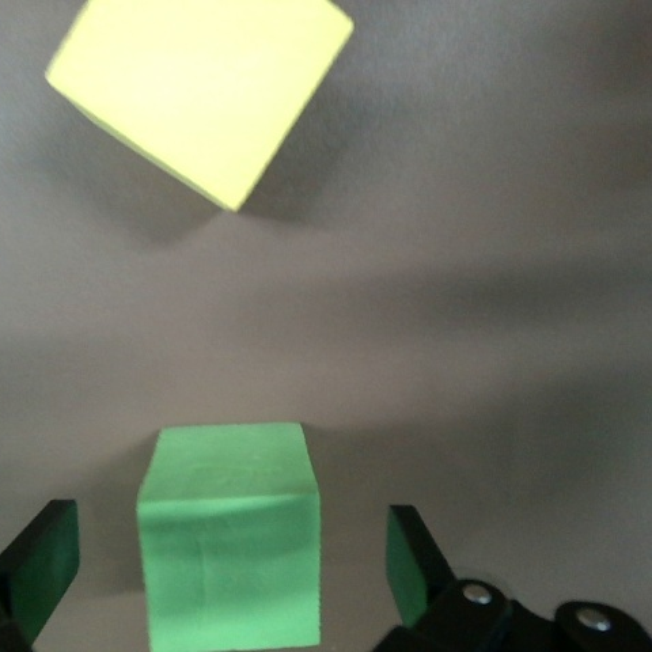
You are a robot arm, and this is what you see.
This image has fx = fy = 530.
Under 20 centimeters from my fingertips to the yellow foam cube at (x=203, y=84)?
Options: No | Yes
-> Yes
